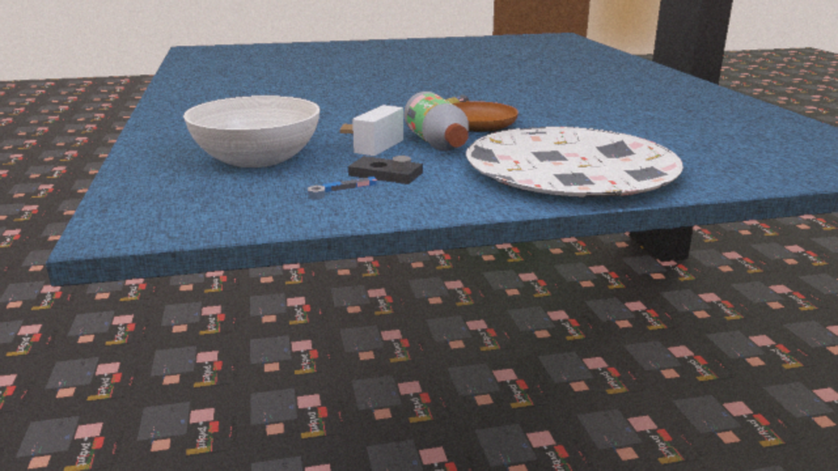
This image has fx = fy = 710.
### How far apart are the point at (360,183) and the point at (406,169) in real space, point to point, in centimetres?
6

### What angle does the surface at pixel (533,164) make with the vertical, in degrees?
90

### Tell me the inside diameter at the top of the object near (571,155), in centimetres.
27

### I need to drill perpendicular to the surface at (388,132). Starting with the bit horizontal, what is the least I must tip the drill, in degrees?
0

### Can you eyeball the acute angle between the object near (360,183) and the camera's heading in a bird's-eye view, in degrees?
66

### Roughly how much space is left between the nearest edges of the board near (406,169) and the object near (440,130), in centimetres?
7

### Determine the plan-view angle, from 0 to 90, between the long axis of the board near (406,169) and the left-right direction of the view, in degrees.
22

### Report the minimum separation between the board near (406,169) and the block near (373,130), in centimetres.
4

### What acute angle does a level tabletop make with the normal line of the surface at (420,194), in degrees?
90

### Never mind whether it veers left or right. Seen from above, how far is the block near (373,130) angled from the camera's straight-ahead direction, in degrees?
27

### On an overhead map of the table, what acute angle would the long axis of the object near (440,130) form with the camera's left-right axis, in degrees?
70

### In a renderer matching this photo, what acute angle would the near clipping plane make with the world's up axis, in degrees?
24

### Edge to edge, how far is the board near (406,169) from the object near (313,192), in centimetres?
7

